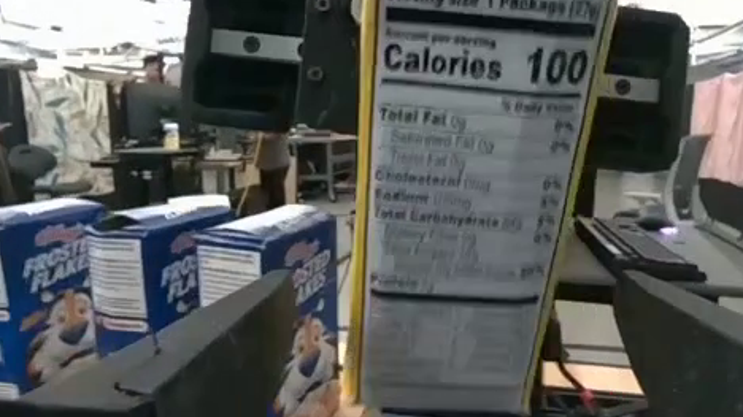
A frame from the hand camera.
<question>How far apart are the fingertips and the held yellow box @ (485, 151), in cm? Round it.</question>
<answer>3 centimetres</answer>
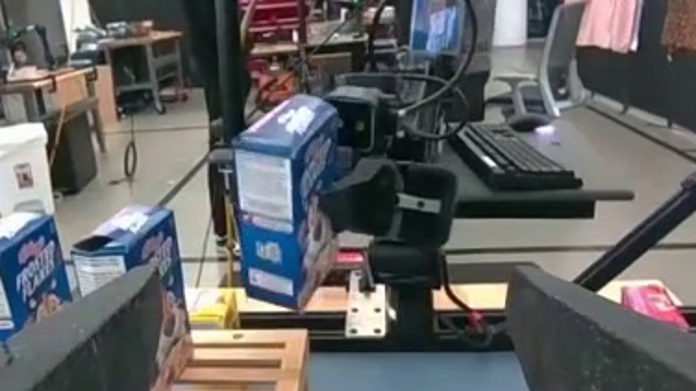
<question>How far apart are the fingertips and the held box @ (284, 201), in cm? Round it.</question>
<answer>28 centimetres</answer>
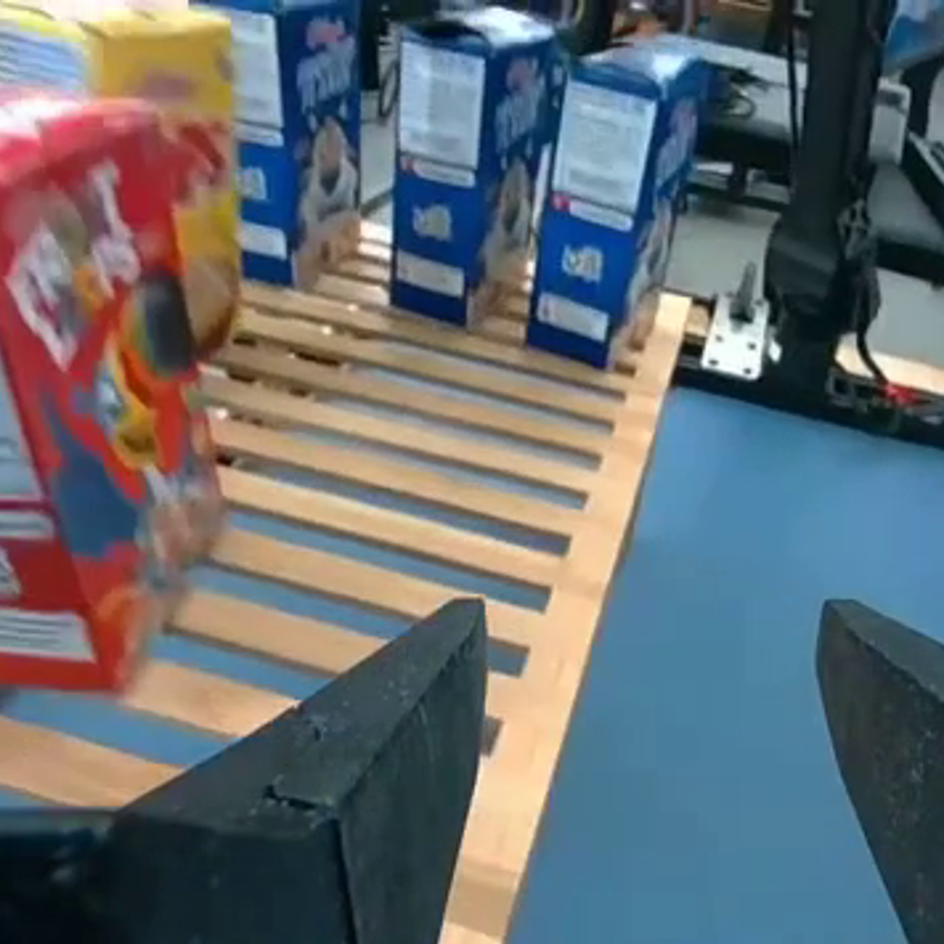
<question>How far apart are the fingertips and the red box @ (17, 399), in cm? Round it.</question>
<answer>12 centimetres</answer>
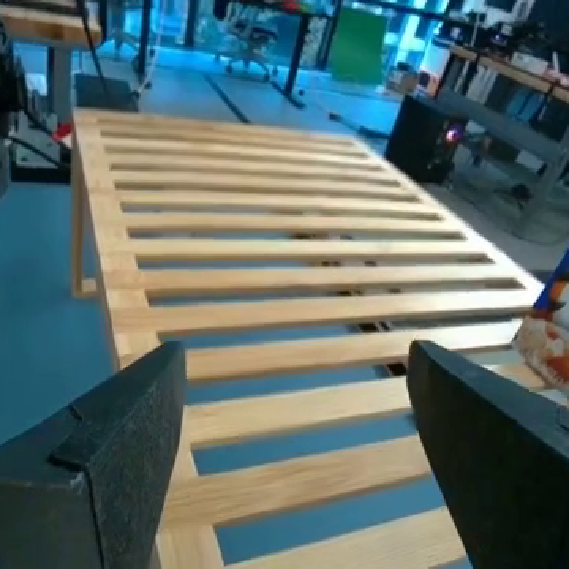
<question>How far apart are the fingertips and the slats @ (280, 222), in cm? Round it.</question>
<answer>20 centimetres</answer>
